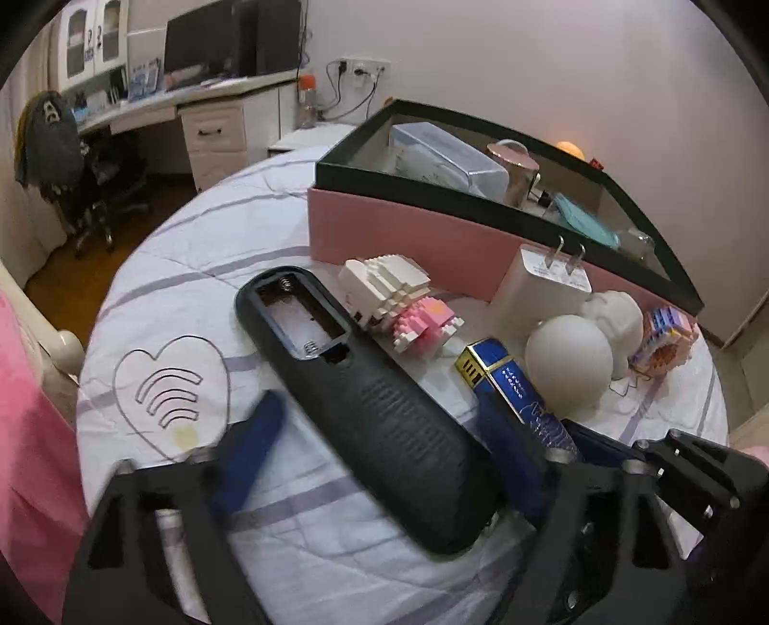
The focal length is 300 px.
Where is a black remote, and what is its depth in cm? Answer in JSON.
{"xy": [365, 398], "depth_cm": 10.4}
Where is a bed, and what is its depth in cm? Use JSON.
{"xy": [192, 249], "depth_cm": 15.7}
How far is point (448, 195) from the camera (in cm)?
12.4
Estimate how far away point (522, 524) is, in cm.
8.5
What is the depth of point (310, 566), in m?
0.071
